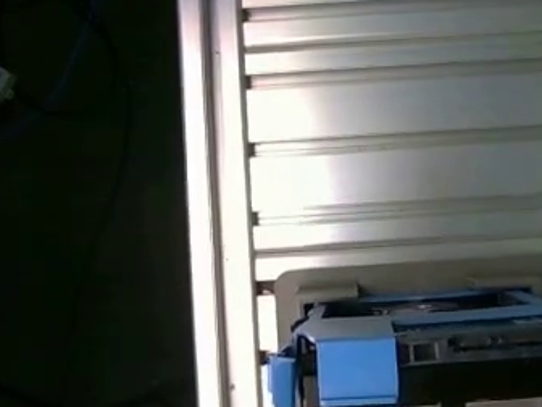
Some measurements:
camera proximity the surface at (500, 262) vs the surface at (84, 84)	the surface at (500, 262)
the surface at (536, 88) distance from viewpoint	0.351 m
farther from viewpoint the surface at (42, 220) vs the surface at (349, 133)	the surface at (42, 220)
